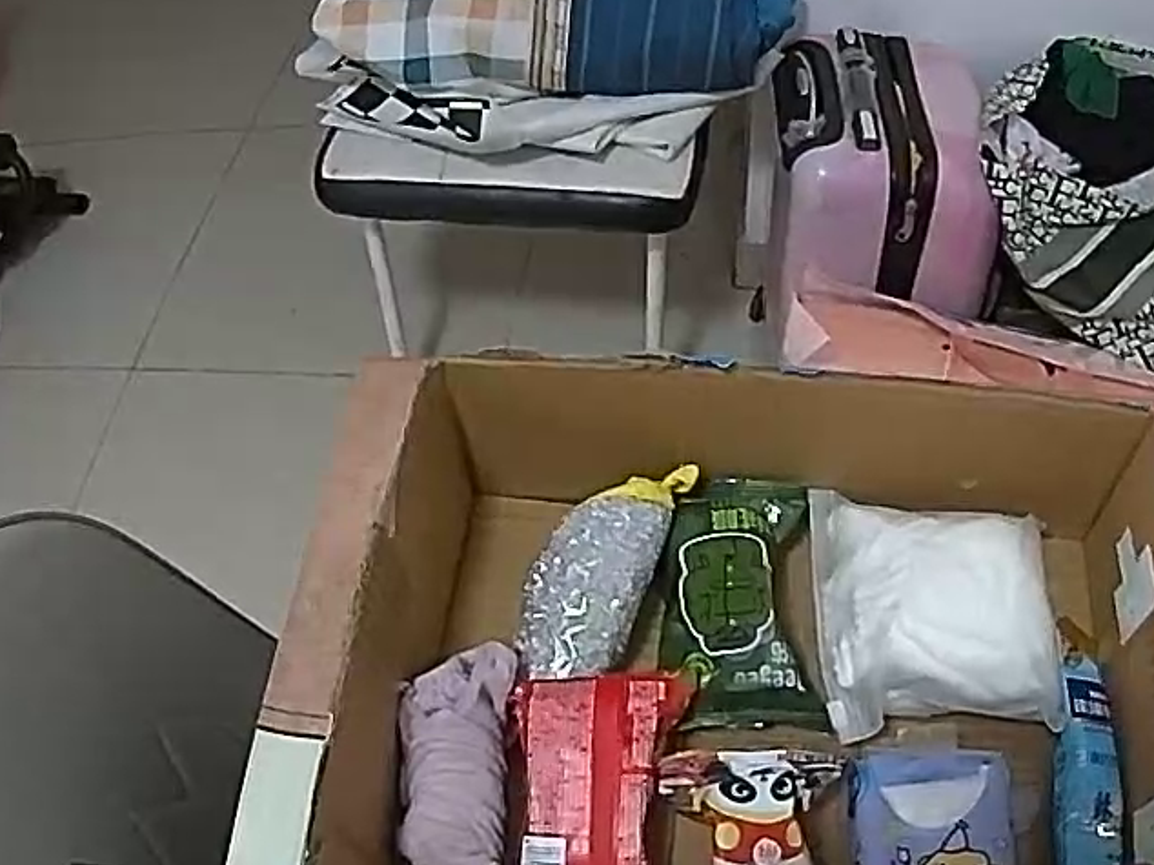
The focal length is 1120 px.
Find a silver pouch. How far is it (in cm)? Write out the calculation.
Pixel: (590, 581)
Edges: (547, 678), (635, 476)
Span in the image = √((635 − 547)² + (678 − 476)²) = 220 px
True span ≈ 9.8 cm
Depth = focal length × true span ÷ span in the image = 1120 × 9.8 ÷ 220 = 49.9 cm
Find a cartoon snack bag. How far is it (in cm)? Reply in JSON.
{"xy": [770, 854], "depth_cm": 42.3}
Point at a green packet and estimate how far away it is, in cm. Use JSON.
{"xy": [736, 589], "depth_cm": 49.4}
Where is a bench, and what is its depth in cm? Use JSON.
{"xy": [512, 188], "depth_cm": 114.5}
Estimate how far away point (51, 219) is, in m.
1.821
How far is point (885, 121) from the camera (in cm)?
107.5
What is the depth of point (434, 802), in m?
0.445
